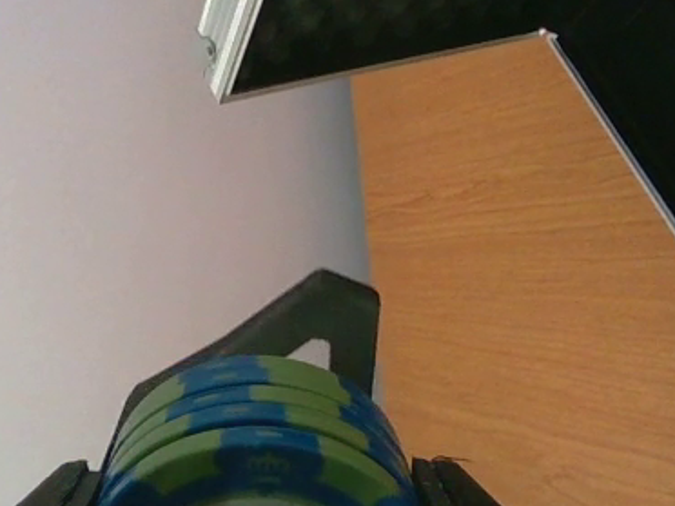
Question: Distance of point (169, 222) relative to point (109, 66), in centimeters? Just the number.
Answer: 14.5

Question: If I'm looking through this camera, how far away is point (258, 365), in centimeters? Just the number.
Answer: 8.6

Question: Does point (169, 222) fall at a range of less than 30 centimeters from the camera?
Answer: No.

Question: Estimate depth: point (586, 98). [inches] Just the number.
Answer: 15.3

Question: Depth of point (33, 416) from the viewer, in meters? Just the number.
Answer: 0.568

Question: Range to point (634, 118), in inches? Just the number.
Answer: 14.8

